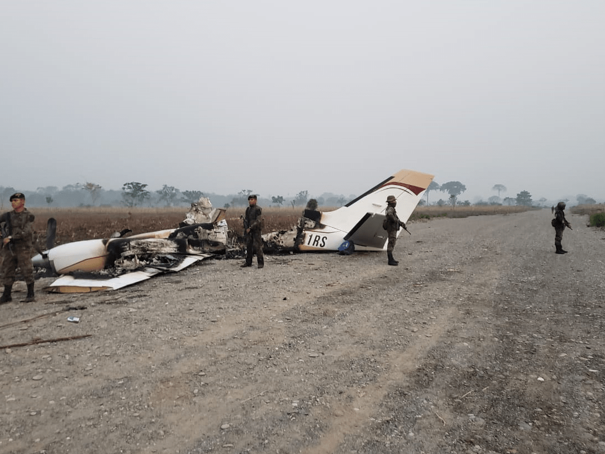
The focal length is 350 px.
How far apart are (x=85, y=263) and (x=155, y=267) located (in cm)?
156

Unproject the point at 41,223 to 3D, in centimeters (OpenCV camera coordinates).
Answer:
(-1963, -29, 2748)

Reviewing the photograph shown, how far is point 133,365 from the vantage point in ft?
13.8

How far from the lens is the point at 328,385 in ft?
12.0

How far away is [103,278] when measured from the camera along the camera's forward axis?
26.2 feet

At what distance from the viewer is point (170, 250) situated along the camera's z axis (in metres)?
9.97

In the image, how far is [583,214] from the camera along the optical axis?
5117 cm

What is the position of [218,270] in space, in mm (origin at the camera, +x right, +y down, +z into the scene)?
(-2250, 1179, 9572)

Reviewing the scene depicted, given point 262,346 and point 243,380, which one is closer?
point 243,380

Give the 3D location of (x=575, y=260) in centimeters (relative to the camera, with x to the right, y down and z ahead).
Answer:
(853, 105, 1032)

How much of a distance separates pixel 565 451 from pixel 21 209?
879 cm

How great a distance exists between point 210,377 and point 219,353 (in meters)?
0.60

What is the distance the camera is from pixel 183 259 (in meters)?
9.95

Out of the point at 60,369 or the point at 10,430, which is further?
the point at 60,369

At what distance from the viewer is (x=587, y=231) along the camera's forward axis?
20031 millimetres

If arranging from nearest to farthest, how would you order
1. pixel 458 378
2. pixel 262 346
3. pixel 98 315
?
pixel 458 378
pixel 262 346
pixel 98 315

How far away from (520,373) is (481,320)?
168 centimetres

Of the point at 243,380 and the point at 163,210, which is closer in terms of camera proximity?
the point at 243,380

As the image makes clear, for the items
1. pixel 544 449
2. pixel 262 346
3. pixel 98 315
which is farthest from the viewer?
pixel 98 315

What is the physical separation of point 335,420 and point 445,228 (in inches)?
859

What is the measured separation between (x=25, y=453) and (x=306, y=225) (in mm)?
9710

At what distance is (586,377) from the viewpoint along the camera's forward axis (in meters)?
3.65

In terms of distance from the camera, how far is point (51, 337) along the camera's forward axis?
5087 millimetres
